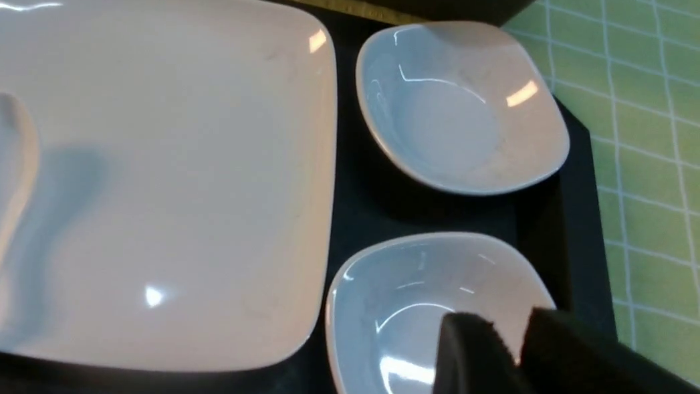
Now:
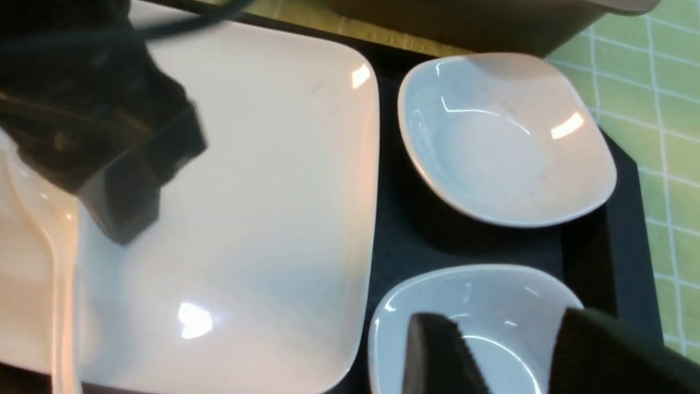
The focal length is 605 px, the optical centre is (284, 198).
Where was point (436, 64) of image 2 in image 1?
[394, 32]
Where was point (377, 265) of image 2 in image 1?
[336, 235]
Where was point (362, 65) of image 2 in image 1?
[319, 30]
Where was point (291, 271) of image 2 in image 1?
[249, 243]
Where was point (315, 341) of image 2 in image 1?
[274, 312]
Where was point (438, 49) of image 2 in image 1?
[396, 18]
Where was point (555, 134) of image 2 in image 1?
[510, 102]
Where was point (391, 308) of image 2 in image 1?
[349, 277]
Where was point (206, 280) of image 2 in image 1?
[161, 253]
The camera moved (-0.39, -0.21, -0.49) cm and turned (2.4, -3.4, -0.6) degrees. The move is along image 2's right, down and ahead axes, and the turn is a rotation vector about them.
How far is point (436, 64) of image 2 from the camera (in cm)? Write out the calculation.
Match in image 1: (394, 32)
Lens distortion: small
With the camera's turn undone = (394, 32) rotated by (-2.4, 3.4, 0.6) degrees = (432, 58)
Shift in y = 58 − 64 = -6 px, too small to triangulate
Depth ≈ 40.1 cm
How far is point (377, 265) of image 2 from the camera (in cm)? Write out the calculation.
Match in image 1: (336, 235)
Lens distortion: small
With the camera's turn undone = (336, 235) rotated by (-2.4, 3.4, 0.6) degrees = (372, 262)
Shift in x = 372 − 377 = -5 px, too small to triangulate
Depth ≈ 35.1 cm
